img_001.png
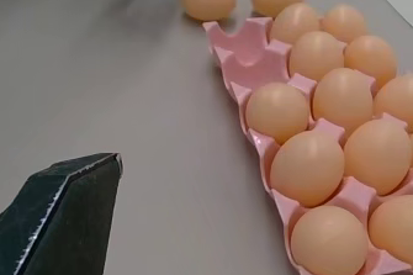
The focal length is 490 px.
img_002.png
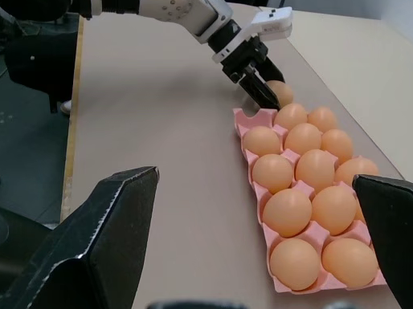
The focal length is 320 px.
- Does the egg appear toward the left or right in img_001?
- Right.
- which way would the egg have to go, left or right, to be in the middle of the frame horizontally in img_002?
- Left.
